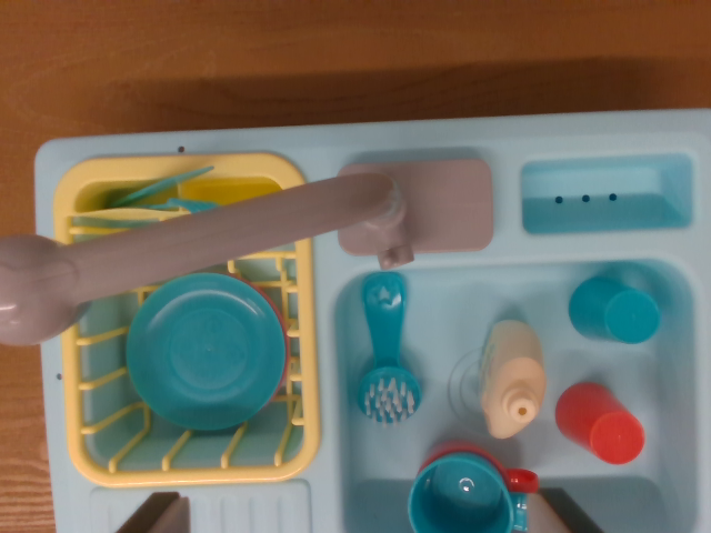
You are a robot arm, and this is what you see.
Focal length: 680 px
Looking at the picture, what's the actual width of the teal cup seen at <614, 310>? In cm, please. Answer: 3.3
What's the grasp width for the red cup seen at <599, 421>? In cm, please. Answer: 3.3
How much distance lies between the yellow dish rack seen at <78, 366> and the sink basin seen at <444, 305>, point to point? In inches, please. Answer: 8.7
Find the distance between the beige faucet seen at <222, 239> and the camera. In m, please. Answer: 0.206
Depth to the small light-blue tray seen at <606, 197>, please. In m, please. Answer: 0.414
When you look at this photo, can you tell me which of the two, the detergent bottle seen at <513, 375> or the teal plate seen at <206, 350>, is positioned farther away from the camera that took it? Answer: teal plate
